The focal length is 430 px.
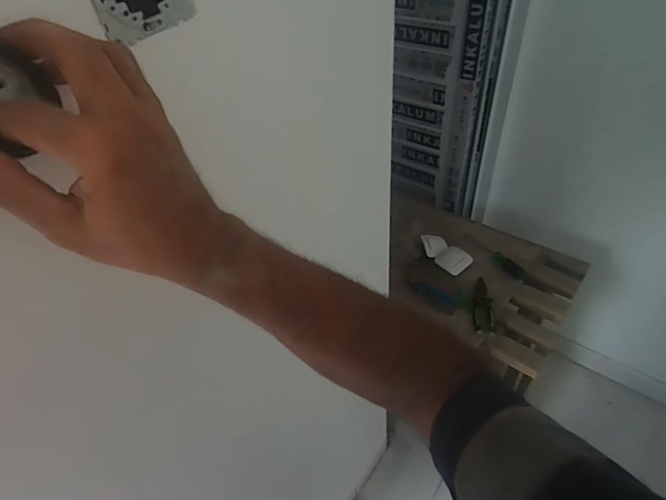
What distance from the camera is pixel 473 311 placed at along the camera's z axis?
105.1 cm

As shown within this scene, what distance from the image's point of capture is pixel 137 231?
8.69 inches

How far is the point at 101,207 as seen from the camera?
8.28 inches

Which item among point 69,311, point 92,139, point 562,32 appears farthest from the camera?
point 562,32

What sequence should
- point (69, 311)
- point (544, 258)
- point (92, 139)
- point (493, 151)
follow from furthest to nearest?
1. point (493, 151)
2. point (544, 258)
3. point (69, 311)
4. point (92, 139)

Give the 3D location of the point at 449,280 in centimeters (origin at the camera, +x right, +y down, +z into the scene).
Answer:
(30.1, 7.8, 110.4)

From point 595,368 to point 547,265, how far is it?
59.2 centimetres

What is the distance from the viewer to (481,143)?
1.271 meters

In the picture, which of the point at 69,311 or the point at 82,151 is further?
the point at 69,311

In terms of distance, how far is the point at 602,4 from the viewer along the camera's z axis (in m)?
0.850

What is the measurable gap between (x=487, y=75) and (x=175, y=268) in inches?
44.27

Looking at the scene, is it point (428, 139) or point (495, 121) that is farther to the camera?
point (428, 139)

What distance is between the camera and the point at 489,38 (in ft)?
3.498

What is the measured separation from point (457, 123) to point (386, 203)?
0.654 meters

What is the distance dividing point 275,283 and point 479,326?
84.3cm

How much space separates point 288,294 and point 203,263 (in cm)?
6.1

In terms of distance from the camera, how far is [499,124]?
119.2cm

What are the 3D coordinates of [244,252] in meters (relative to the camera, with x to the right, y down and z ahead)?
(-0.053, 0.001, 0.256)

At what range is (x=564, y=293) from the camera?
42.64 inches

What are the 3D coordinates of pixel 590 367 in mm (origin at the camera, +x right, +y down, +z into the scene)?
(892, 405, 1477)

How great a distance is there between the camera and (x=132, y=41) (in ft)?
0.946

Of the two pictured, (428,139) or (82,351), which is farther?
(428,139)

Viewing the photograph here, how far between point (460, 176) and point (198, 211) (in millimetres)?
1215
